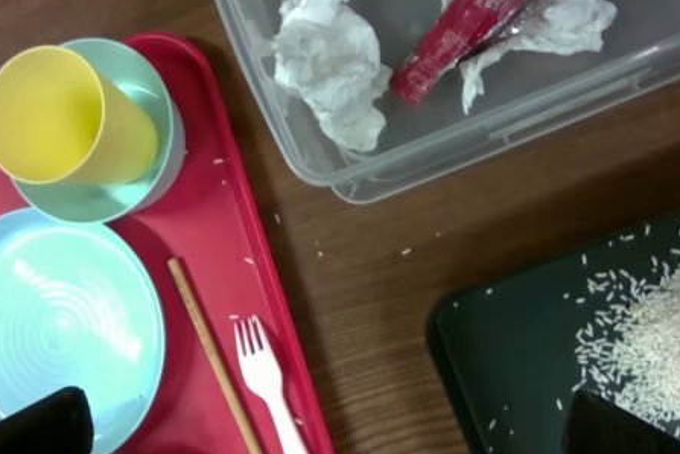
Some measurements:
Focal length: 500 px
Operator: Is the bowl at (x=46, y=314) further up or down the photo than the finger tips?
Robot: up
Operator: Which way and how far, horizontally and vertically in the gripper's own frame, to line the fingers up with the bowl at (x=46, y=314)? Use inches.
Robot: 8.1 in to the left / 5.2 in down
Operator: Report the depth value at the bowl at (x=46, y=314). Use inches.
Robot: 14.1 in
